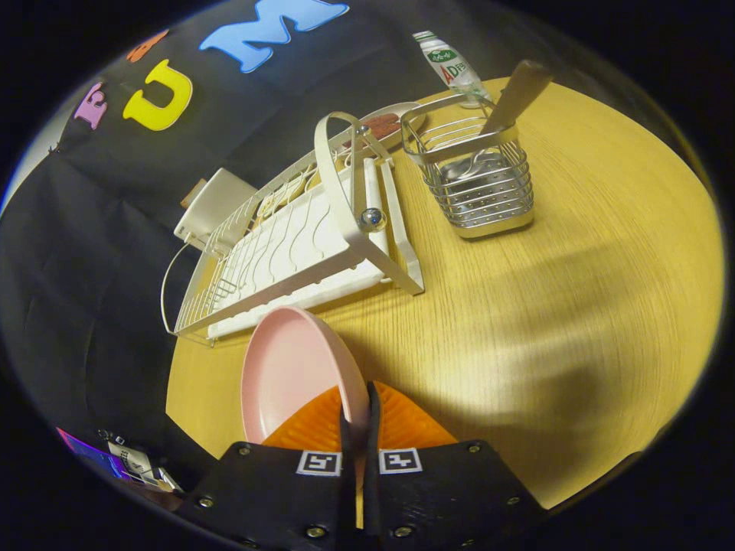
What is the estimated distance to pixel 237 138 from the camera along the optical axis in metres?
0.558

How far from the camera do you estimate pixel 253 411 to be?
0.197 metres

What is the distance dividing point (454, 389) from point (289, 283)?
5.22 inches

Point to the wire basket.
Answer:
(479, 180)

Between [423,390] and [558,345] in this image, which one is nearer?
[558,345]

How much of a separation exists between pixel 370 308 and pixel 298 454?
15.3cm

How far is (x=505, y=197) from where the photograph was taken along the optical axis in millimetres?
141

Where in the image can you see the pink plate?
[292,372]

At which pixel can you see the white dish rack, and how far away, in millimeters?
(292,245), 347 millimeters

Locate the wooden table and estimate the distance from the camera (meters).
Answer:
(552, 305), 0.118 meters

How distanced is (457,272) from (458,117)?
349 mm

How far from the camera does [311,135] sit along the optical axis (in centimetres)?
57.3

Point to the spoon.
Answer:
(510, 102)

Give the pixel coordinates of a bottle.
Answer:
[449, 65]

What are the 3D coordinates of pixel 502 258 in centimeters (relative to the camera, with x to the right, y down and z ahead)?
(9.4, -1.5, 15.7)

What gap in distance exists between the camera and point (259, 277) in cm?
36.7

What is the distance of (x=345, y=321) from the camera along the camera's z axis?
0.702 feet

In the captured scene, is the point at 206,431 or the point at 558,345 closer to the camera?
the point at 558,345

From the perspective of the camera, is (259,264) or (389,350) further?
(259,264)

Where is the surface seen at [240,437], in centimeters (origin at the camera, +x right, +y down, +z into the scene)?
(-14.9, 21.9, 20.7)

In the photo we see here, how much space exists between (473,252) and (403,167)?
0.200 m

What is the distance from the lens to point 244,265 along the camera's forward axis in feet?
1.424

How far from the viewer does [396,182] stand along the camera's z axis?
0.296 meters
